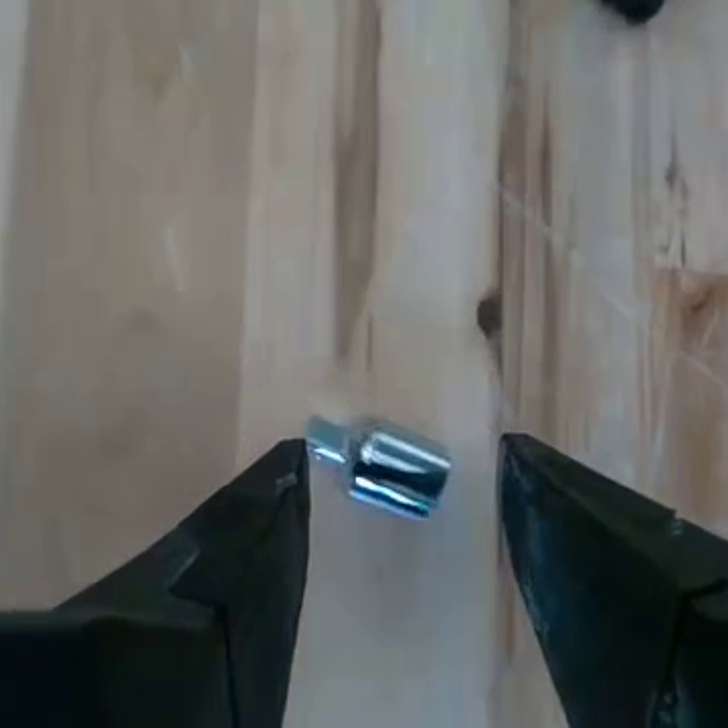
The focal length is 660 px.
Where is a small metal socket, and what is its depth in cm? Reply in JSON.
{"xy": [395, 466], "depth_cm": 11.6}
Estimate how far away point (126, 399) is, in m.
0.117
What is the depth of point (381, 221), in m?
0.130
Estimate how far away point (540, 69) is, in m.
0.140
